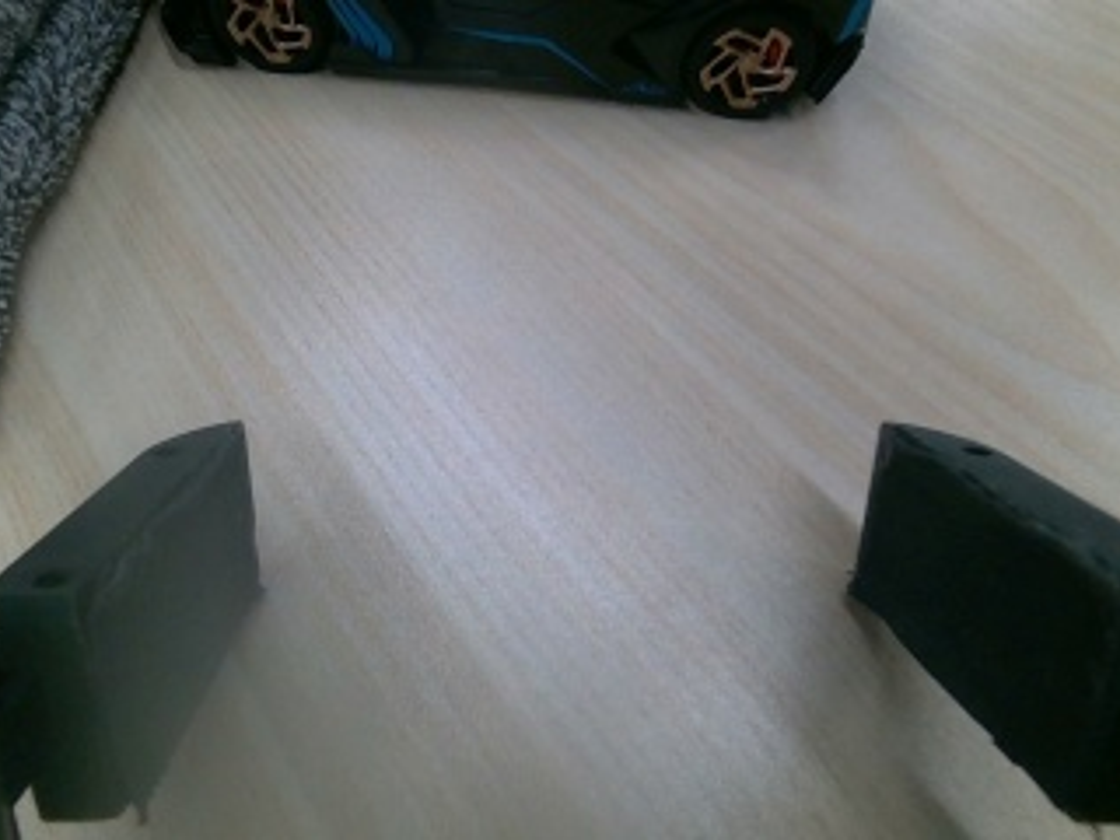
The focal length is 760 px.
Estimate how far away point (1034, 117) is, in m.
0.146
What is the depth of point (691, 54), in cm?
13.8
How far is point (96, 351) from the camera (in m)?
0.121
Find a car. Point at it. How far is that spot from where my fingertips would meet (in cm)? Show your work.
Where the fingertips would meet: pixel (552, 463), depth: about 11.2 cm
Car: pixel (726, 57), depth: about 13.7 cm
Forward = object depth - fingertip depth = 13.7 - 11.2 = 2.5 cm
Right of the fingertips: about 3.4 cm
Down from the fingertips: about -7.2 cm
Distance = sqrt(forward^2 + right^2 + down^2) = sqrt(2.5^2 + 3.4^2 + (-7.2)^2) = 8.3 cm
